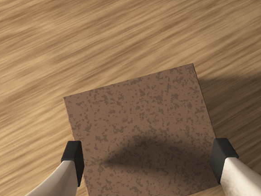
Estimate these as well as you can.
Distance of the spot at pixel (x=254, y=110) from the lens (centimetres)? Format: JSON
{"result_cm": 22.8}
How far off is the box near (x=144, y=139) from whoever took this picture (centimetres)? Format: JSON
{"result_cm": 14.6}
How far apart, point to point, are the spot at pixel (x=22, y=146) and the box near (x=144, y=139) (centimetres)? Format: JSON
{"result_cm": 12.4}
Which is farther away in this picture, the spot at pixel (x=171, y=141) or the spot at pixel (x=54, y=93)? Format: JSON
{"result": "spot at pixel (x=54, y=93)"}
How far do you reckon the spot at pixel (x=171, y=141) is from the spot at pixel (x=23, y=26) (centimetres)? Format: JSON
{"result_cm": 17.9}
